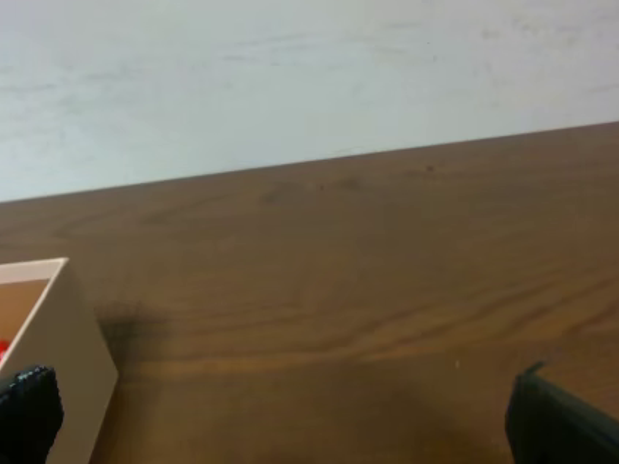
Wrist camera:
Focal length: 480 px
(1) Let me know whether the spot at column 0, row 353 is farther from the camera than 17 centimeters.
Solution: Yes
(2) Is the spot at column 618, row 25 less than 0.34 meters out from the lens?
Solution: No
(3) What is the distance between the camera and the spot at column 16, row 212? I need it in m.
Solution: It's 0.568 meters away.
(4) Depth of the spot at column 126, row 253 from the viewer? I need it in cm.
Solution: About 46.4 centimeters.
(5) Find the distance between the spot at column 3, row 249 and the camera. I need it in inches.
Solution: About 19.4 inches from the camera.
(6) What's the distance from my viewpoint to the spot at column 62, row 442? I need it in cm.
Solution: The camera is 24.2 centimeters from the spot at column 62, row 442.
